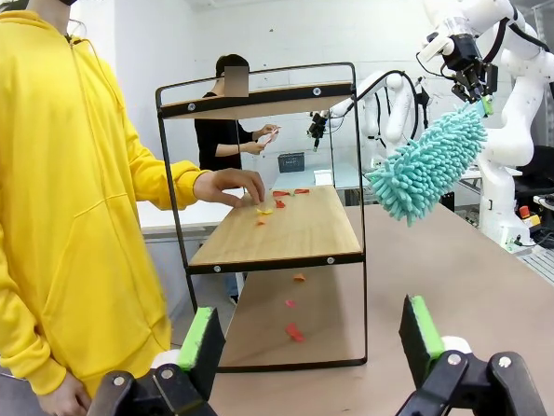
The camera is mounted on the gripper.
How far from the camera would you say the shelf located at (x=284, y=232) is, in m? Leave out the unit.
0.453

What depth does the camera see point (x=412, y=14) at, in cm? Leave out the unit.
323.9

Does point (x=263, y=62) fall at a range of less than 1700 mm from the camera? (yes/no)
No

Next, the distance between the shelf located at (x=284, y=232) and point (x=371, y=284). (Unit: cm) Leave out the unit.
25.2

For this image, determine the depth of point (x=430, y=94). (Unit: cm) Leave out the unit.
345.1

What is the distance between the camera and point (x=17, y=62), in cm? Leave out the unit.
33.1

